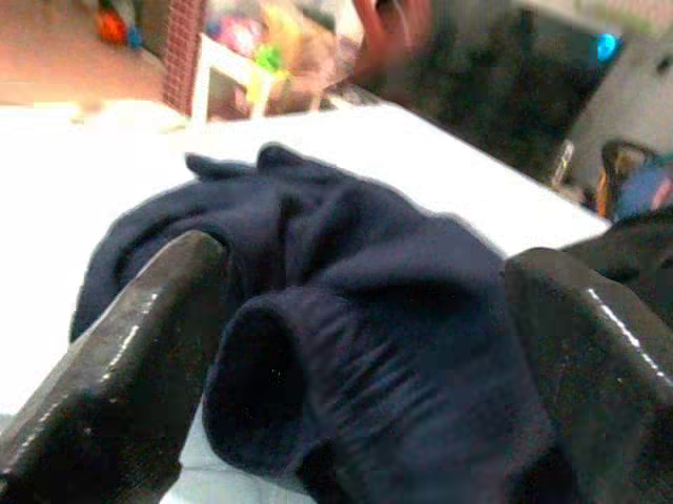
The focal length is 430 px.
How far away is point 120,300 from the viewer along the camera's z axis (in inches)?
2.76

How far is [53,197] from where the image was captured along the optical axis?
0.281m

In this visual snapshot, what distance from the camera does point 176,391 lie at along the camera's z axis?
70mm

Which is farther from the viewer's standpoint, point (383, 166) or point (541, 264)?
point (383, 166)

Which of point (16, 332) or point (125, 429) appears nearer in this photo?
point (125, 429)

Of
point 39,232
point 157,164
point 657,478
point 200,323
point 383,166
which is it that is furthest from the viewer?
point 383,166

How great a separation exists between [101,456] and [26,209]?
268 millimetres

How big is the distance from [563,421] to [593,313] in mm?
22

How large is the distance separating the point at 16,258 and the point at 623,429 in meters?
0.275

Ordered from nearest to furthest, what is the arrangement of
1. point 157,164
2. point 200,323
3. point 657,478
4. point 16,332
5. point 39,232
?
1. point 657,478
2. point 200,323
3. point 16,332
4. point 39,232
5. point 157,164

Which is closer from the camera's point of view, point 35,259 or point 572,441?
point 572,441

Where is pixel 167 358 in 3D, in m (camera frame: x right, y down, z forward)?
(-0.026, 0.017, 0.067)

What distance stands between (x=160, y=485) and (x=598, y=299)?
8.0 cm

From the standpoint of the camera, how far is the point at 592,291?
0.075 metres

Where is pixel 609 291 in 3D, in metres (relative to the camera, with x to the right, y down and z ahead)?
(0.048, 0.008, 0.075)

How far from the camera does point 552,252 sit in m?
0.092

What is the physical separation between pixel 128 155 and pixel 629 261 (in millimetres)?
358

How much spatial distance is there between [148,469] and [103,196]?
0.919 feet

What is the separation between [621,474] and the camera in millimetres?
64

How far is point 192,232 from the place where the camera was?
3.84 inches

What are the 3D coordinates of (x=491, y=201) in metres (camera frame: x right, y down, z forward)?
(0.207, -0.063, 0.566)

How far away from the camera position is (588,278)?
7.9cm

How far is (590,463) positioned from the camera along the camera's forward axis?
0.071 metres
